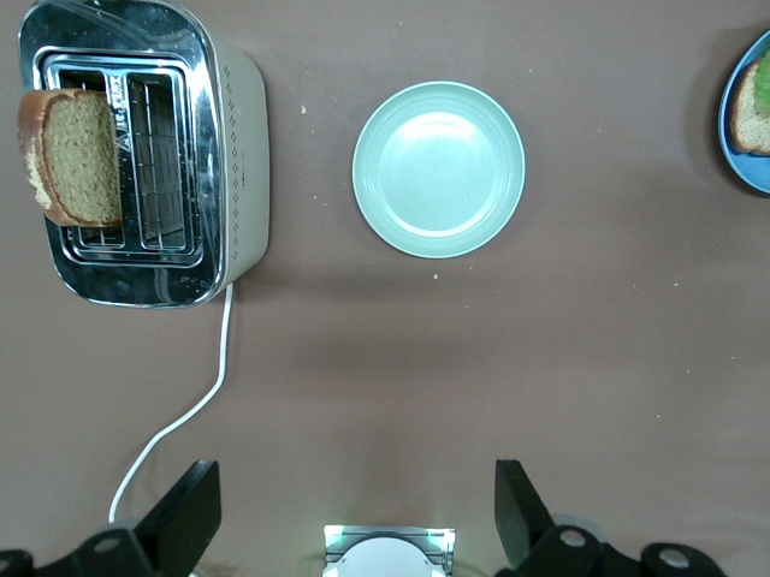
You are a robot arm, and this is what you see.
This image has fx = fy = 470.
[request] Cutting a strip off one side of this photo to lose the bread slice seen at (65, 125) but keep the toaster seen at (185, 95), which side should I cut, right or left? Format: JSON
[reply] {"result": "left"}
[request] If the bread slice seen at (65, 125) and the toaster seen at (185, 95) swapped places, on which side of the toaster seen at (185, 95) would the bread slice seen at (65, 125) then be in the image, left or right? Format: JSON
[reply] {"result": "right"}
